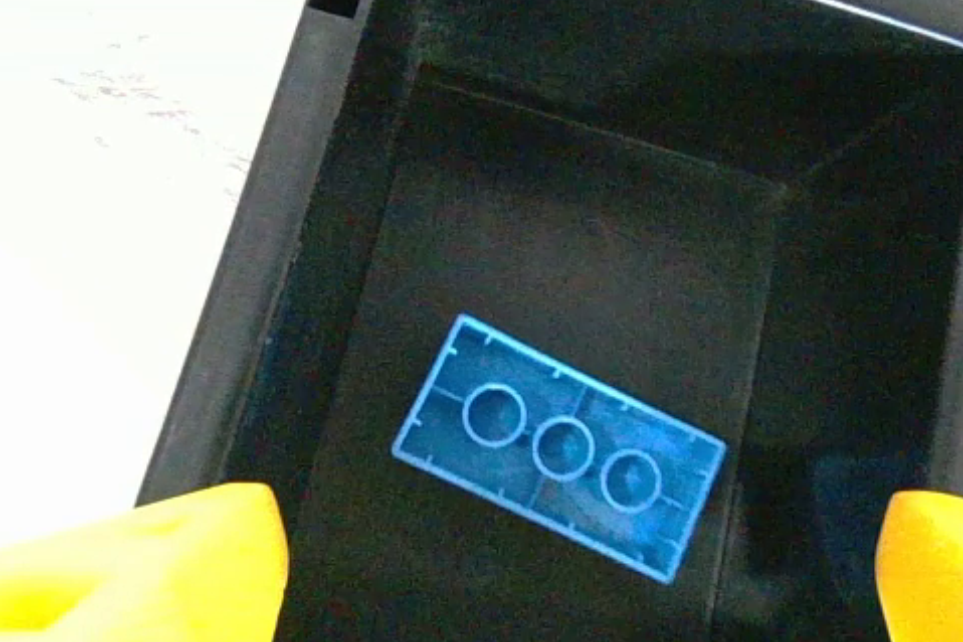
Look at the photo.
Pushing it away from the image centre, which direction does the black bin at pixel (708,157) go: left or right? Answer: right
Which way should the camera pan to push the black bin at pixel (708,157) further from the centre of the view, left or right? Answer: left
